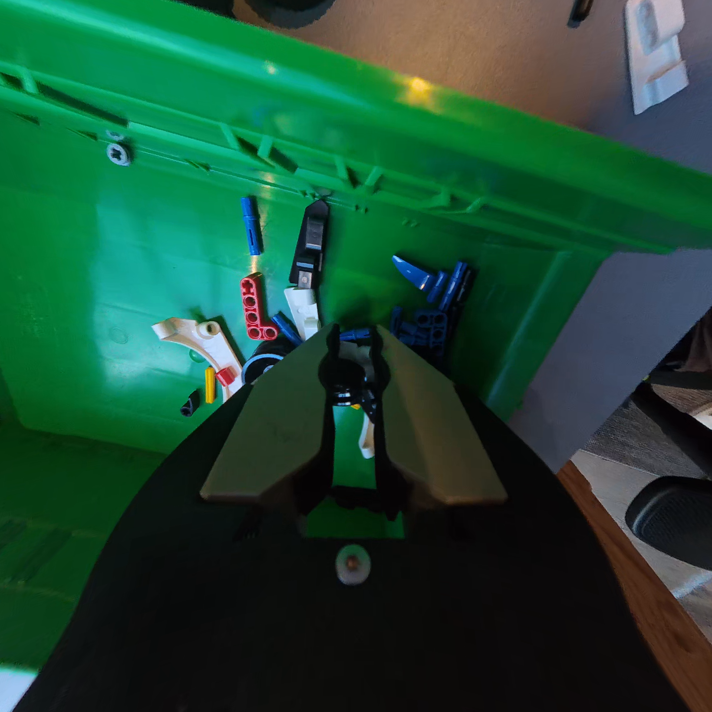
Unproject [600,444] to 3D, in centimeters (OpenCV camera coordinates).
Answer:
(86.3, 31.4, 105.5)

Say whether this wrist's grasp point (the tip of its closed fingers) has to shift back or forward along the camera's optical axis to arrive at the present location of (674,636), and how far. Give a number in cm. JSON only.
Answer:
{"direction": "forward", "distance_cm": 29.8}

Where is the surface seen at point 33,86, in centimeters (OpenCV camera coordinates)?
(-6.4, -5.4, 6.0)

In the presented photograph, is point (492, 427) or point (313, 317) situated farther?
point (313, 317)

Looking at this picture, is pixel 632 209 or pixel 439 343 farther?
pixel 439 343

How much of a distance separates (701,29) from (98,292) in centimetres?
27.3

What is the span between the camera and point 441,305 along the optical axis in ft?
0.48

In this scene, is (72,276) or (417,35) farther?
(72,276)

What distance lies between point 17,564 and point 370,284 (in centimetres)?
21.8

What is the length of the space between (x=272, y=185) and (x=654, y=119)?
0.508 ft

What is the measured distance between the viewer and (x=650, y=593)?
50.4 centimetres

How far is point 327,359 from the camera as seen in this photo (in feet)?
0.35

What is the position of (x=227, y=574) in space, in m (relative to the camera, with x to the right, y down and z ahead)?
(-0.021, 0.035, 0.049)

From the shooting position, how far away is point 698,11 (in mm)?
104

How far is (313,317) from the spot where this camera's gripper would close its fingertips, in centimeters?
2.2

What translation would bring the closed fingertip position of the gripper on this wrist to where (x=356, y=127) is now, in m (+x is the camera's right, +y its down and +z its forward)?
(0.000, -0.019, -0.108)

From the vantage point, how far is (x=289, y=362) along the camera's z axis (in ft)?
0.34

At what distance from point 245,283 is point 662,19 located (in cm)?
18.0

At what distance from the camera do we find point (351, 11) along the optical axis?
10.8cm

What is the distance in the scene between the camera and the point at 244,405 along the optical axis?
8.7 cm

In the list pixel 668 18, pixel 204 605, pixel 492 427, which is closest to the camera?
pixel 204 605

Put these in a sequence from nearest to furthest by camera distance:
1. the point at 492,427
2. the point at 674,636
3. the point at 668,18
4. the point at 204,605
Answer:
the point at 204,605, the point at 492,427, the point at 668,18, the point at 674,636

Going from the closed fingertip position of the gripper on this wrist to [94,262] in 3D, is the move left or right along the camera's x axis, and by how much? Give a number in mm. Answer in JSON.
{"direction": "left", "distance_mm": 129}

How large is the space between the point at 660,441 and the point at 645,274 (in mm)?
1332

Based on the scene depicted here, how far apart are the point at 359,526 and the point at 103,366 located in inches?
7.33

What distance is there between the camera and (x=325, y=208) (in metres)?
0.13

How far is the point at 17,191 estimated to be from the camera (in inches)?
5.28
